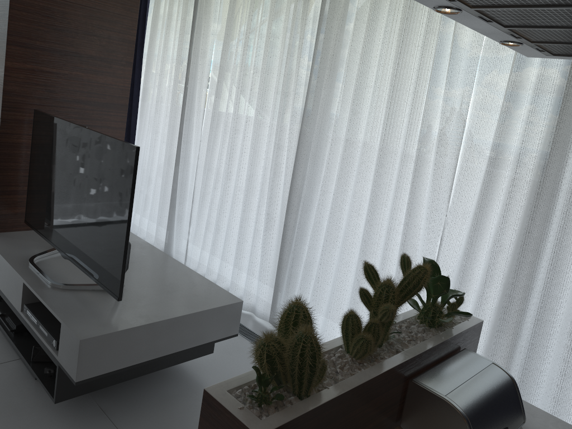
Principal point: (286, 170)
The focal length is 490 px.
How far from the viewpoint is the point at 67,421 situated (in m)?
2.24

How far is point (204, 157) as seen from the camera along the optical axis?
13.2 feet

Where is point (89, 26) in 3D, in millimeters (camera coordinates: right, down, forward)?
(-1254, -919, 3151)

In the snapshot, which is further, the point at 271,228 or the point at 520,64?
the point at 271,228

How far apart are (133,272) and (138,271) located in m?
0.04

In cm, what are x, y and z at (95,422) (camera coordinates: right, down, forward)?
(-87, 116, 227)

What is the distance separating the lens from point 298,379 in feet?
3.45

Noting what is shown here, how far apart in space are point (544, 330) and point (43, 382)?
7.54ft

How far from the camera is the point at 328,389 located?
1114mm

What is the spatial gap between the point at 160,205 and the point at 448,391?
3.49 meters

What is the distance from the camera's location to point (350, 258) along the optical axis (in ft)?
9.76

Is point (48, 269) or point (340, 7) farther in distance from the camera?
point (340, 7)

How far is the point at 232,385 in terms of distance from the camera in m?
1.07

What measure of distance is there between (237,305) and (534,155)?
1.64 m

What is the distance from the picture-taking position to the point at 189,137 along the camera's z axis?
13.7 ft

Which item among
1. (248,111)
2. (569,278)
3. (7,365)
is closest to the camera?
(569,278)

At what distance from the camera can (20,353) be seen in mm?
2479

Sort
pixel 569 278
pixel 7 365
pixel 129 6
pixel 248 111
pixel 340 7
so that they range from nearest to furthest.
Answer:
pixel 569 278 < pixel 7 365 < pixel 340 7 < pixel 129 6 < pixel 248 111

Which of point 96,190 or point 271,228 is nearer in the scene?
point 96,190

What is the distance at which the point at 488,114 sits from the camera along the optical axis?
7.86 feet

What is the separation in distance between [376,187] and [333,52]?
86cm

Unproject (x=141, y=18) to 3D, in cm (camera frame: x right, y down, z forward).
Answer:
(-132, -139, 450)

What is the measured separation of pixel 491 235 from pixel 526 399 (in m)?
0.76
